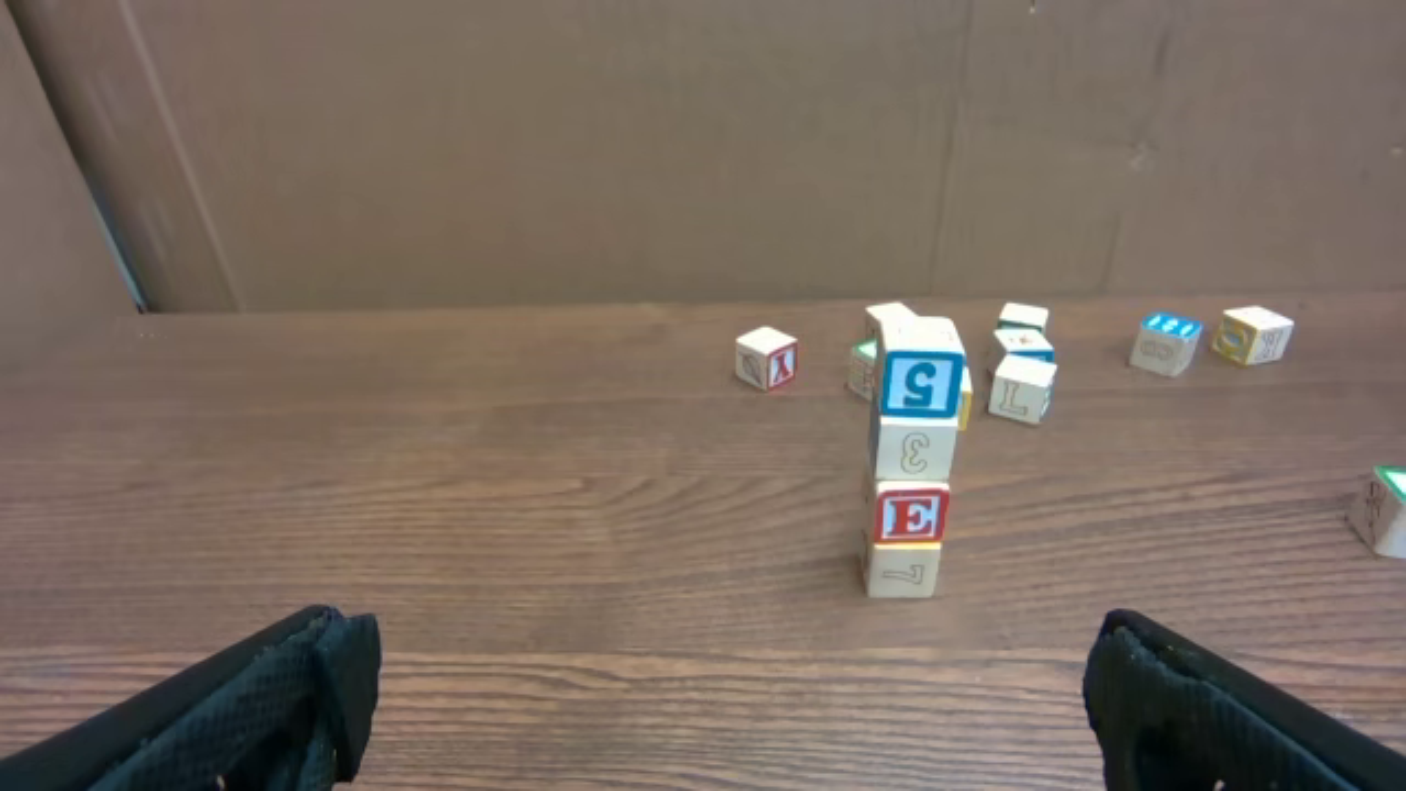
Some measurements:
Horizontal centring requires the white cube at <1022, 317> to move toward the left.
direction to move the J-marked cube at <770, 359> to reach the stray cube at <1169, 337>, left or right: right
